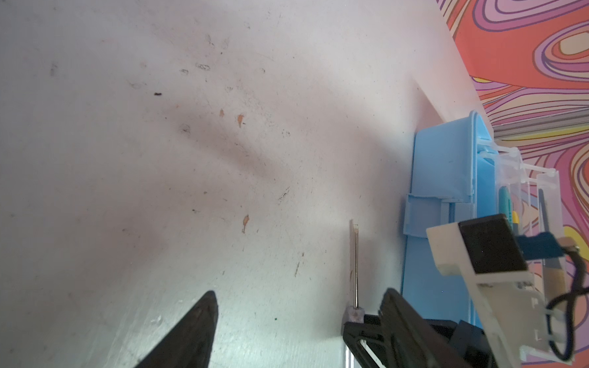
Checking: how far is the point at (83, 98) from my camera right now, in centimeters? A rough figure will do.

10

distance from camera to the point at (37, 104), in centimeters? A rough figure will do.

9

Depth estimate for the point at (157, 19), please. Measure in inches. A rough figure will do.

5

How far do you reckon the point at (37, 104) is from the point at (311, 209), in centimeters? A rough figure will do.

16

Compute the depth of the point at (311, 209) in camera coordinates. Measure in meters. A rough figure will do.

0.18

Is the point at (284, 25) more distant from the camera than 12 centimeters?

yes

